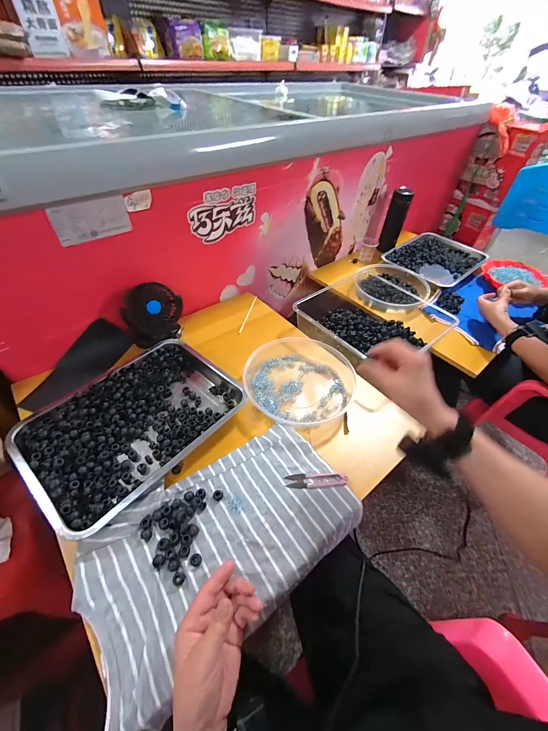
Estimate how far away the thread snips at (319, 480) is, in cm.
49.9
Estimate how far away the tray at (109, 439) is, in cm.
54.5
